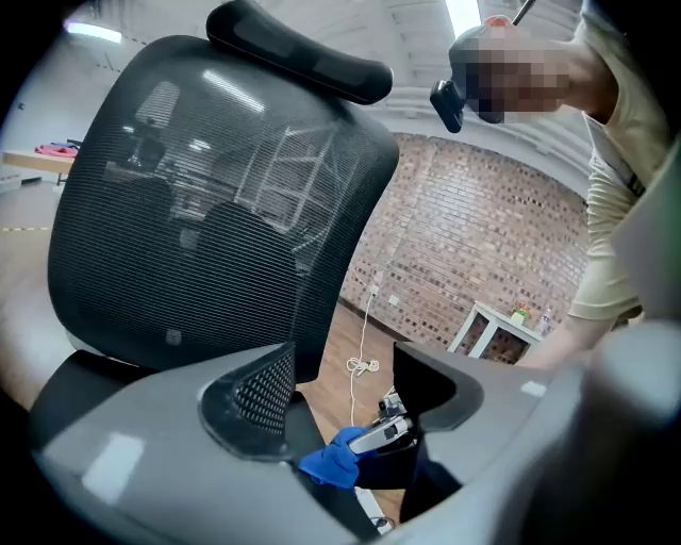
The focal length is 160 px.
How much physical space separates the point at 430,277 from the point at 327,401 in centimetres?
138.2

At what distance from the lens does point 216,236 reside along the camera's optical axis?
14.9 centimetres

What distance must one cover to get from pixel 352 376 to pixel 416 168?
209.0 centimetres

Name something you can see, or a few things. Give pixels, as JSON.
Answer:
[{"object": "cloth", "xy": [334, 461]}]

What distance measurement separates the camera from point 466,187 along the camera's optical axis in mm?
1305

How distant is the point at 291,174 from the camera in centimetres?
18.4

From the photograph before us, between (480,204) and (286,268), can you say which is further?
(480,204)

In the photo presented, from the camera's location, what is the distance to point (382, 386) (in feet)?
2.887

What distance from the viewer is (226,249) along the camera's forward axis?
0.157 metres

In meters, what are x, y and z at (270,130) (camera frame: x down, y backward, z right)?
(-0.177, -0.159, -0.093)

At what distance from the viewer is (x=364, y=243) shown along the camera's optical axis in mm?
1858

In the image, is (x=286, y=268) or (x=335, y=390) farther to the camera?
(x=335, y=390)

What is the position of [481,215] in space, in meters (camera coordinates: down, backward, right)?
(-0.506, -1.239, 1.360)

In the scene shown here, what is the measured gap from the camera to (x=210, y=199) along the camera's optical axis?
13.8 centimetres

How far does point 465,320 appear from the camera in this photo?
4.179ft

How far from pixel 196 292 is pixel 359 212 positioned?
0.796ft

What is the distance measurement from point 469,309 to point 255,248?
1.761 m

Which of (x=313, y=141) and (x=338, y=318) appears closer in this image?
(x=313, y=141)
